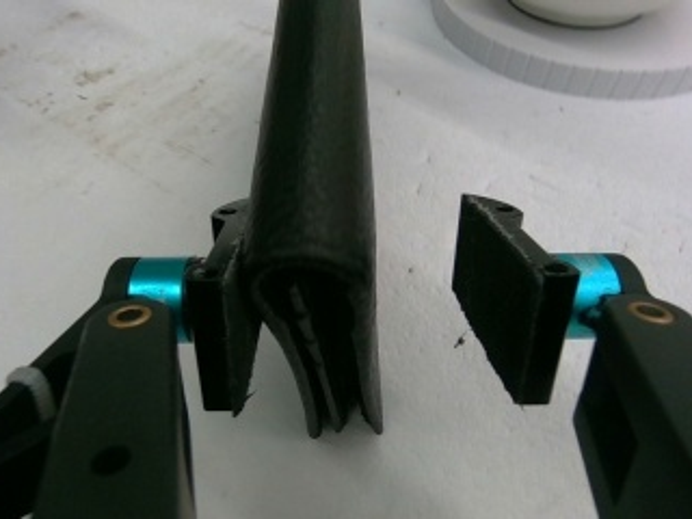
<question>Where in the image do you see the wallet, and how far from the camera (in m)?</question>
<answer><314, 161>, 0.085 m</answer>
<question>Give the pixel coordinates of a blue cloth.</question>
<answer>Blue cloth not found.</answer>
